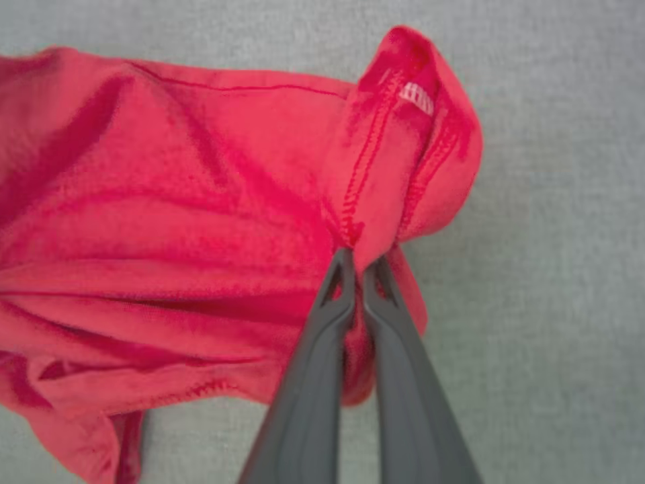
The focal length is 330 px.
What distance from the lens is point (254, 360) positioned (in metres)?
0.139

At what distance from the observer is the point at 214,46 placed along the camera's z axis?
0.166m

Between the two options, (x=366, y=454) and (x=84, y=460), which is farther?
(x=84, y=460)

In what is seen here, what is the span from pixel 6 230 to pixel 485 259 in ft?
0.805

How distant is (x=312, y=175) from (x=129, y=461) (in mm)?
161

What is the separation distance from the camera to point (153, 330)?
148 mm

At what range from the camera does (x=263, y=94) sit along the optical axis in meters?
0.159

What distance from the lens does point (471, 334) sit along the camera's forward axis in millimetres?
131

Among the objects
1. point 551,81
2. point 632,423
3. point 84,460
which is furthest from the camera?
point 84,460

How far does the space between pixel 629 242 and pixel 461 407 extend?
98mm

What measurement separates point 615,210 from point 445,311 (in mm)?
83

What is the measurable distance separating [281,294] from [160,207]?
74 millimetres

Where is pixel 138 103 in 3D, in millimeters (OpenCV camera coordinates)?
(-91, -69, 169)

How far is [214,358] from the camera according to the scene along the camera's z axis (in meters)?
0.143

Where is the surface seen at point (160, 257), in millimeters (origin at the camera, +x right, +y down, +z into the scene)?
(-76, 7, 162)

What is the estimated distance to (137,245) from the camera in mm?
165

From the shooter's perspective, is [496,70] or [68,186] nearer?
[496,70]

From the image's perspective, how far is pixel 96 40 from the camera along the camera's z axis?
0.600 ft

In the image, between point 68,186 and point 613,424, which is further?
point 68,186

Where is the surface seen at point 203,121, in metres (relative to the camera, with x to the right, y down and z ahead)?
(-0.059, -0.060, 0.166)

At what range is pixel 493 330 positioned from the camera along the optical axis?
0.129 metres

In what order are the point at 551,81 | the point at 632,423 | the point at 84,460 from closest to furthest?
the point at 632,423 < the point at 551,81 < the point at 84,460

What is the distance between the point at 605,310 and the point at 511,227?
5.0 cm
